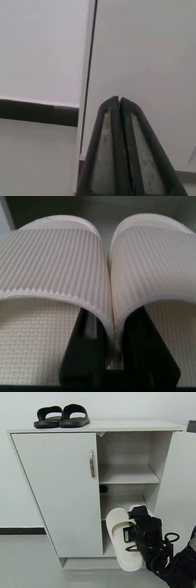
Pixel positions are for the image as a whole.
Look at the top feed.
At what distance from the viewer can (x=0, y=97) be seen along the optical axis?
0.727 metres

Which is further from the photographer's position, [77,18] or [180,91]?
[77,18]

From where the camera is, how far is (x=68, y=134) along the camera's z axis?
73.1cm

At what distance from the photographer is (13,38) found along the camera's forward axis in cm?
64.8

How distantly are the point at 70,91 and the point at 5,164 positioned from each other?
0.762 feet

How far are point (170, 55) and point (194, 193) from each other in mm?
384

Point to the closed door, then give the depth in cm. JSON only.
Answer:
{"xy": [185, 46], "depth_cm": 40.8}

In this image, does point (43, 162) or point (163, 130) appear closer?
point (163, 130)

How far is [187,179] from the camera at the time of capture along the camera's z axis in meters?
0.663

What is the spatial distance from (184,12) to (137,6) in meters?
0.062

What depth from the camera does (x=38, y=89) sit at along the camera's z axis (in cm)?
71.6

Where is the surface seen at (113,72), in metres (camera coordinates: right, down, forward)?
(0.022, -0.038, 0.432)

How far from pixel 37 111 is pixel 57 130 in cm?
7.3

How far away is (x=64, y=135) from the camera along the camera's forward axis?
28.67 inches

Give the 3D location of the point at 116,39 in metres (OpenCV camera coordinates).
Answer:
(0.026, -0.080, 0.403)

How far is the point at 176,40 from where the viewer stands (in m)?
0.405

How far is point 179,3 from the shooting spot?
0.377 meters

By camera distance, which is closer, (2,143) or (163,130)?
(163,130)
